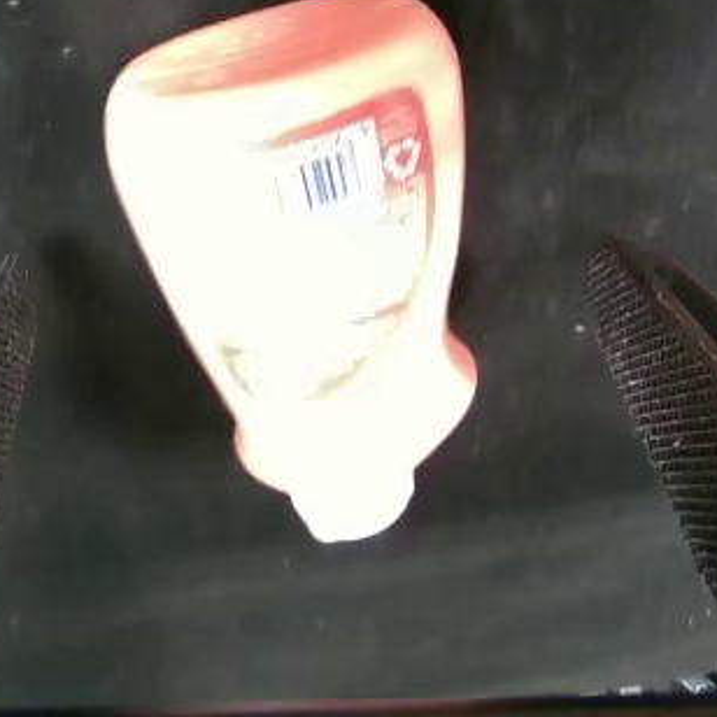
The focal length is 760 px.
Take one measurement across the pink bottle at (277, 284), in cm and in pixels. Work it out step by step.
Physical size ≈ 5.0 cm
Edge pixels: (177, 318), (460, 224)
Size in the image = √((460 − 177)² + (318 − 224)²) = 298 px
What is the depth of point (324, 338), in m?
0.126
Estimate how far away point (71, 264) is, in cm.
14.5
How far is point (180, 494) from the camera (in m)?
0.190
